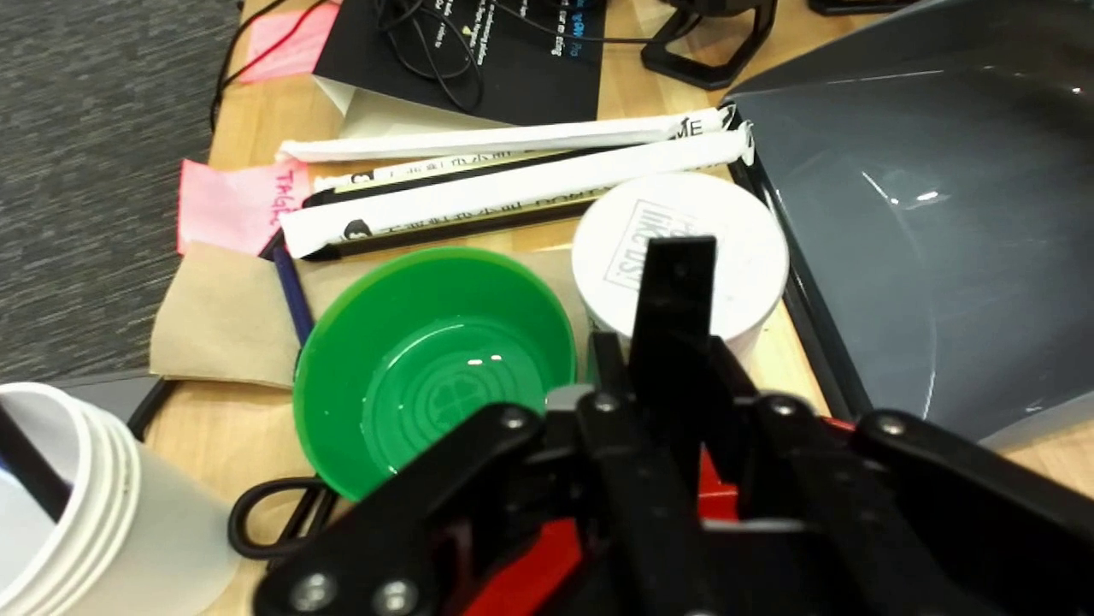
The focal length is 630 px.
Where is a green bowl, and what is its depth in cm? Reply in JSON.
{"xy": [442, 339], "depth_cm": 31.2}
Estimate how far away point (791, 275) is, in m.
0.320
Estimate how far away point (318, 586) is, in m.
0.079
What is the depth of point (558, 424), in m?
0.127
